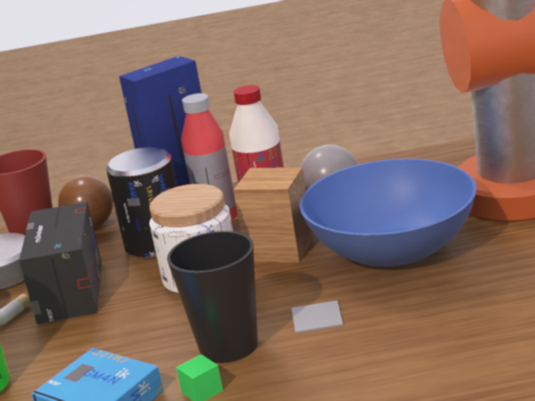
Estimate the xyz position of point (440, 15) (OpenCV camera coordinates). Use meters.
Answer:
(0.189, -0.201, 1.198)

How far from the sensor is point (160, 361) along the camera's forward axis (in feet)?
3.441

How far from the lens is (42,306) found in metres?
1.143

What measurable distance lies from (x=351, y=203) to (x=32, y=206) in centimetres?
38.1

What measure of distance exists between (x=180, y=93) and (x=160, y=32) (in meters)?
4.258

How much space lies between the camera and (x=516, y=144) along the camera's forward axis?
3.888 ft

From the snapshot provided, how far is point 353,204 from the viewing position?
1234 millimetres

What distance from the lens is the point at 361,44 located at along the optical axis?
478.5 cm

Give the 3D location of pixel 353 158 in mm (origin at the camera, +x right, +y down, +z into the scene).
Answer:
(100, -49, 1286)

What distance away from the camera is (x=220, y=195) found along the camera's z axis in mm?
1143

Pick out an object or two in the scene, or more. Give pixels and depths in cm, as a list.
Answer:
- bottle (206, 149): 126.6 cm
- tile (317, 317): 107.5 cm

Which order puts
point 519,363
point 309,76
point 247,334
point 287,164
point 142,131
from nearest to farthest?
point 519,363 < point 247,334 < point 142,131 < point 287,164 < point 309,76

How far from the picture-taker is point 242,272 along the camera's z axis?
39.02 inches

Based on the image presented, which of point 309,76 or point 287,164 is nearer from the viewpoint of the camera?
point 287,164

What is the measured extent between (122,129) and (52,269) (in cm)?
316.2

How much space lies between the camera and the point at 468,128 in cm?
373.6

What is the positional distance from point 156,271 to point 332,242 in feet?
0.716
